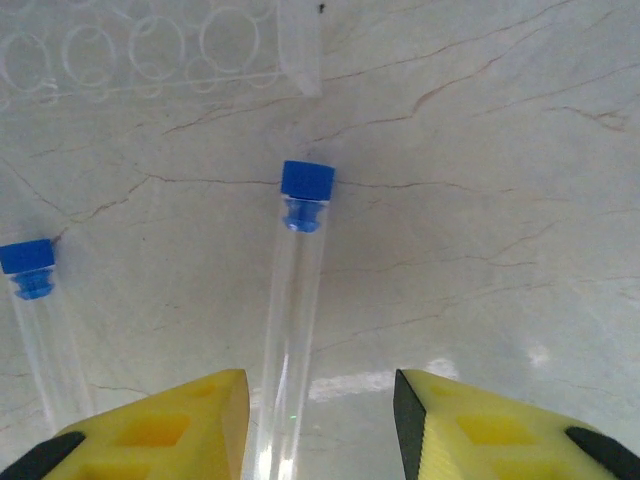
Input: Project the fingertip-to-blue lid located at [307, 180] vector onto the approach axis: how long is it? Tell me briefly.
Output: 4 centimeters or so.
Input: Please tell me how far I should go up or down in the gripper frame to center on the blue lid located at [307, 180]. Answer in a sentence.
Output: I'd say 4 centimeters up.
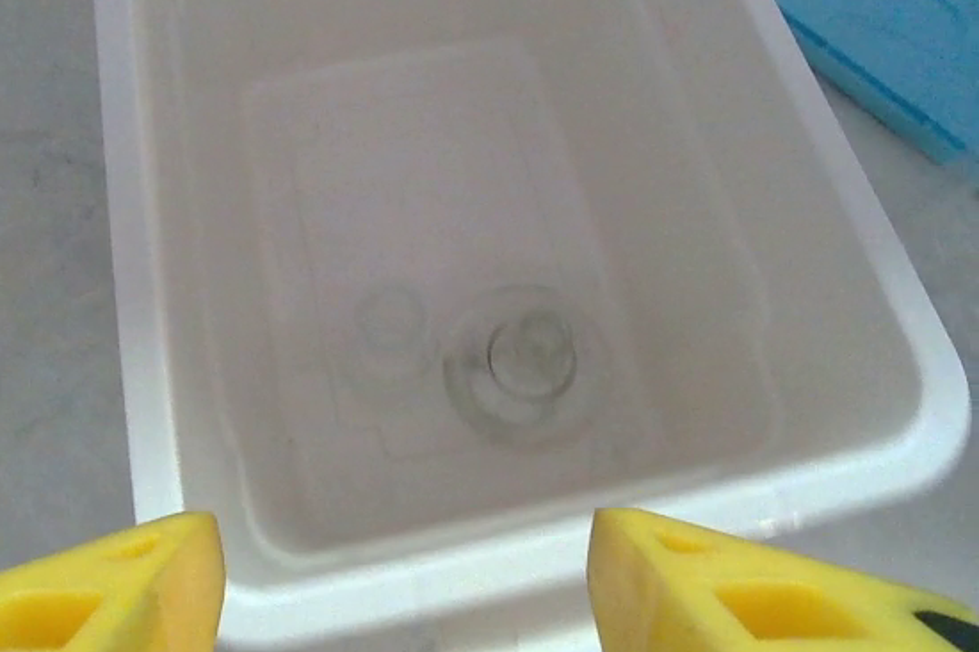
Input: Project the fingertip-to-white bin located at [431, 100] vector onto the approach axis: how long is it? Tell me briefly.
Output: 37 centimeters or so.
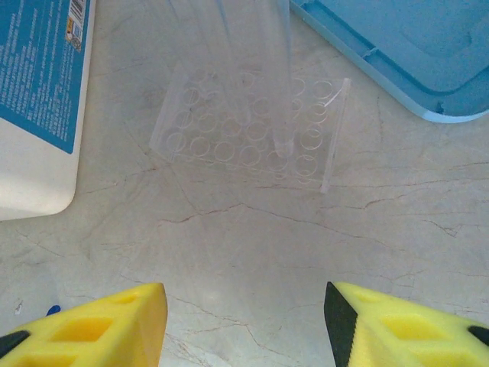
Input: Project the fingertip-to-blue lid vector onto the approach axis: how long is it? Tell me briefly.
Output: 18 centimeters or so.
